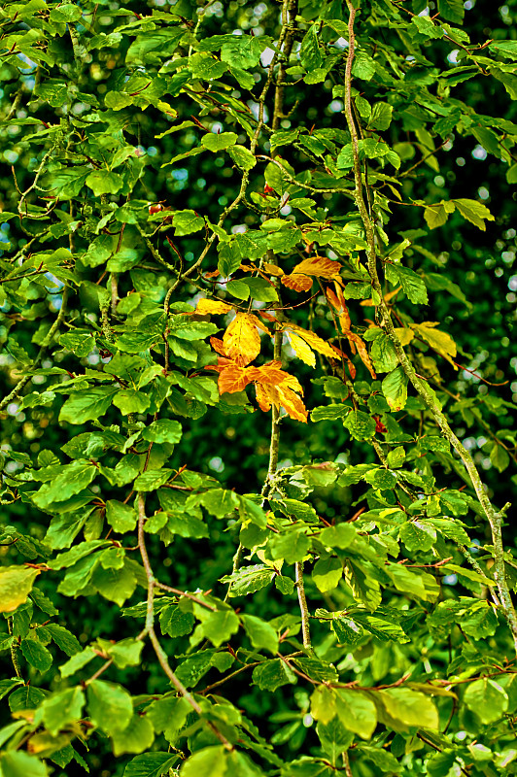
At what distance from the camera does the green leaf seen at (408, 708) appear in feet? 3.7 feet.
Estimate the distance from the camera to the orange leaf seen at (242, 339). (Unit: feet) 5.1 feet.
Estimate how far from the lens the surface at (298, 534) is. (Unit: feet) 4.0 feet.
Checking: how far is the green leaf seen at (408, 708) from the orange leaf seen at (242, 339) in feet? 2.0 feet.
